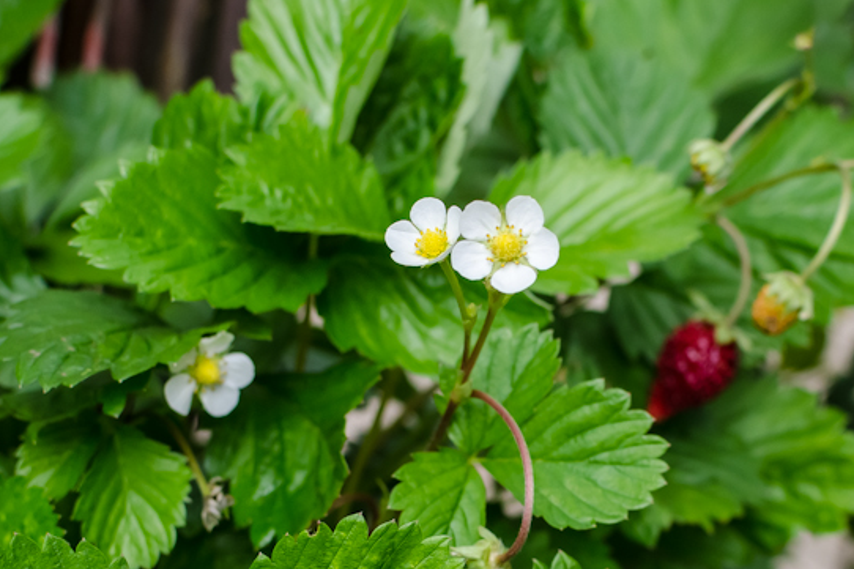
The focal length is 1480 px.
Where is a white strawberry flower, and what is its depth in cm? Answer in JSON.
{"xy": [504, 245], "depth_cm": 21.7}
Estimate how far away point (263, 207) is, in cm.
22.6
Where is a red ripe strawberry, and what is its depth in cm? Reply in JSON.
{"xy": [690, 369], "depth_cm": 26.0}
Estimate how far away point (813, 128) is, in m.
0.28
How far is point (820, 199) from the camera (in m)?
0.28
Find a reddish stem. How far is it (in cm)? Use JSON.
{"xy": [523, 472], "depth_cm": 21.8}
